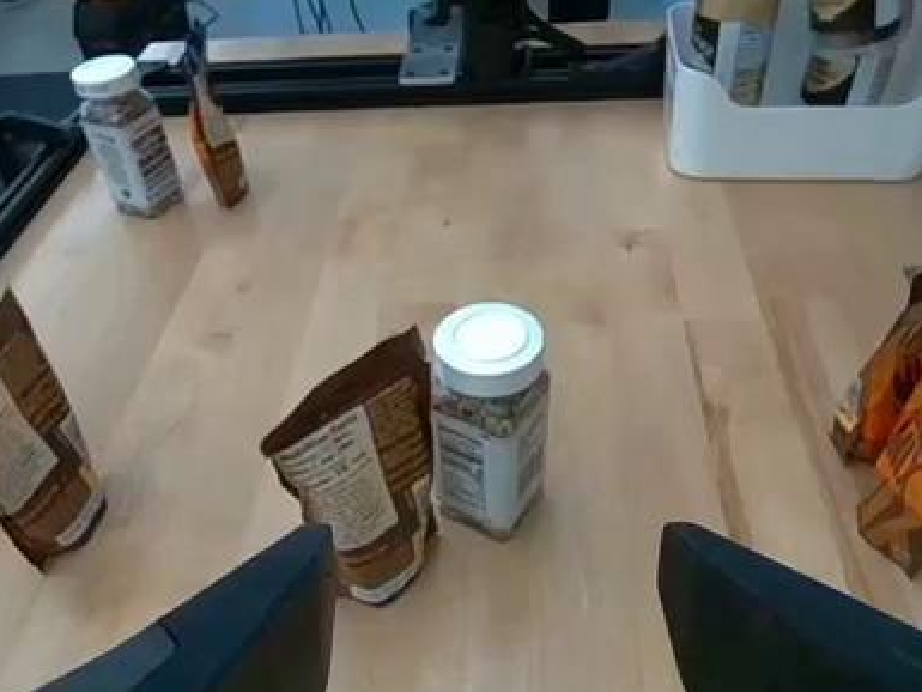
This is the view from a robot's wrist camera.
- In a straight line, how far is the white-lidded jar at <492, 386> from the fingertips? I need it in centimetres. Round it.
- Approximately 20 cm.
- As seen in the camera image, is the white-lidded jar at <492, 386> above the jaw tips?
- Yes.
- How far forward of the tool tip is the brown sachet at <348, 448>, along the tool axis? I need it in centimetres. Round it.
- Something like 18 cm.
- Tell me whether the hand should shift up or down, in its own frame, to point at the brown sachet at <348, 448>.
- To aim directly at the brown sachet at <348, 448>, the end effector must shift, in its own frame, down.
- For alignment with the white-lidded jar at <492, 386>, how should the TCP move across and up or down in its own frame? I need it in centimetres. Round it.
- It's 2 cm to the right and 3 cm down in the gripper's frame.
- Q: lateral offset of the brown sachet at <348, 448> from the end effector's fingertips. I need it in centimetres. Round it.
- 4 cm to the left, more or less.
